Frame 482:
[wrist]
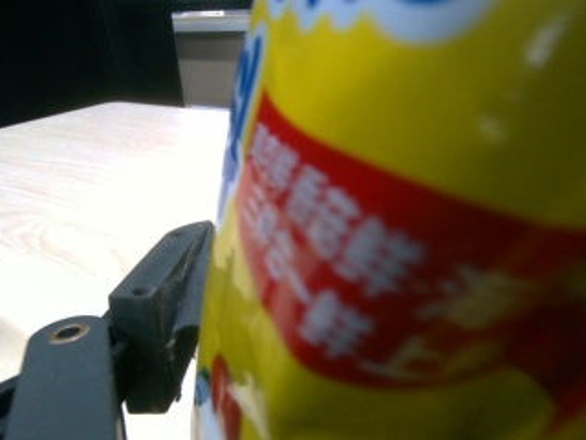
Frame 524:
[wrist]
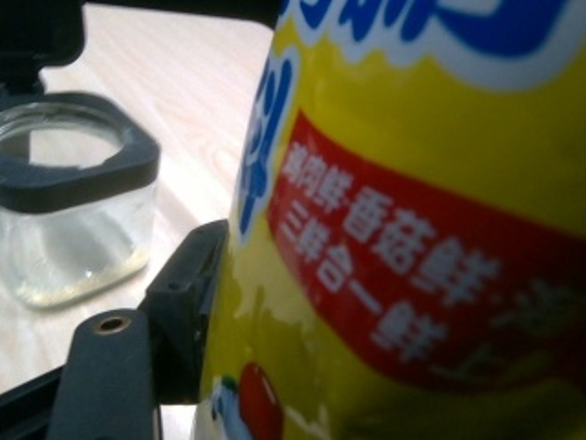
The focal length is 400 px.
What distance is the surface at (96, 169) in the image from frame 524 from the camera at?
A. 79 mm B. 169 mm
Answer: B
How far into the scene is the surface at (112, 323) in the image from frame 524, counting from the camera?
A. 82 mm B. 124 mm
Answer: A
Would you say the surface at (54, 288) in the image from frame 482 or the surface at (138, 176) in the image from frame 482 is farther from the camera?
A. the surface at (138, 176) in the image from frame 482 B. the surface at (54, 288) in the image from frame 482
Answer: A
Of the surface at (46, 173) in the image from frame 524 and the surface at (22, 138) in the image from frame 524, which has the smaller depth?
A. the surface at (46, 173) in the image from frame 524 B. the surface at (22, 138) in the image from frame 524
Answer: A
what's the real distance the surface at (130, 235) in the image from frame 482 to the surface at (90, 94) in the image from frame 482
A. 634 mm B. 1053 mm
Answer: A
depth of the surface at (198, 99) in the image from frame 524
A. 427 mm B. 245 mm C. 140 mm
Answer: A
